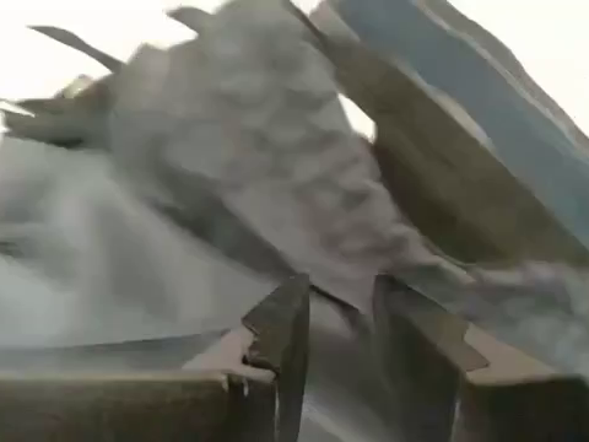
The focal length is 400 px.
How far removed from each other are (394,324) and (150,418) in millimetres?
61

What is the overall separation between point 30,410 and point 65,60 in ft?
0.984

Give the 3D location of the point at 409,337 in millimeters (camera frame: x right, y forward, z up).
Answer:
(22, 77, -23)

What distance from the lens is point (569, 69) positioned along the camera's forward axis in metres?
0.219

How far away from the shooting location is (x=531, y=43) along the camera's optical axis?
0.727 feet

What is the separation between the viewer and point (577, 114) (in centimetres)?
21.8

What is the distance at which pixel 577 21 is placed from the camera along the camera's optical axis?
8.63 inches

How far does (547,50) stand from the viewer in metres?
0.221

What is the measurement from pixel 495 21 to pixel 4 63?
0.325m

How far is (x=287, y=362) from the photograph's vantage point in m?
0.068

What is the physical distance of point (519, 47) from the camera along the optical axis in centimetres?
22.1

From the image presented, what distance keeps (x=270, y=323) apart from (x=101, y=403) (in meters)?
0.041

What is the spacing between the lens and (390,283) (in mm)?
96

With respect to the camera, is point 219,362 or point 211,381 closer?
point 211,381

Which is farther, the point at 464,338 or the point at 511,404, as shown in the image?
the point at 464,338

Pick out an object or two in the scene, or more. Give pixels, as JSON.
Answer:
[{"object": "black garment", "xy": [331, 265]}]

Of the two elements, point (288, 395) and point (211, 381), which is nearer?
point (211, 381)

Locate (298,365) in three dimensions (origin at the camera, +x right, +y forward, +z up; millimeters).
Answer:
(1, 83, -30)
